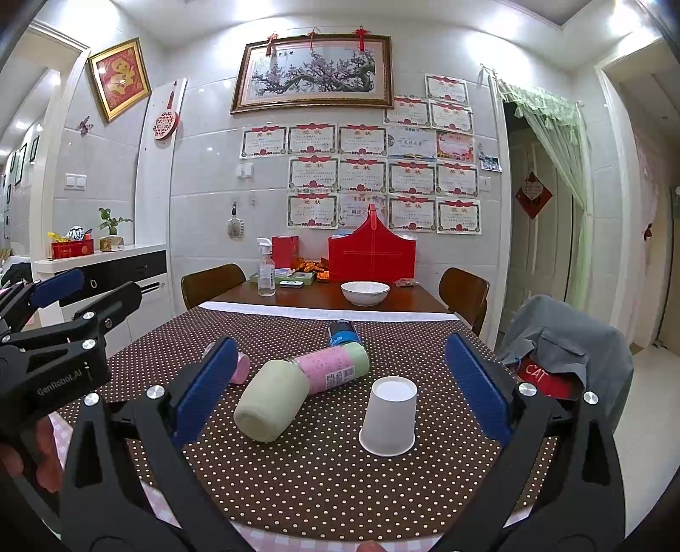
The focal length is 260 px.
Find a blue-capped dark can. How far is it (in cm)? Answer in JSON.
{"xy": [343, 333], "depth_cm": 49.2}
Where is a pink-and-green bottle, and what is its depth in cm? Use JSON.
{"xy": [336, 367], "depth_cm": 38.8}
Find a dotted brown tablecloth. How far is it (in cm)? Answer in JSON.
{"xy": [323, 476], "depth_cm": 22.3}
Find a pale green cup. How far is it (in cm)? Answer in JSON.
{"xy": [272, 399], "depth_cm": 28.0}
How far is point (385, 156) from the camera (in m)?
1.352
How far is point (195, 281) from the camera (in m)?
0.928
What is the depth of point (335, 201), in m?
1.400
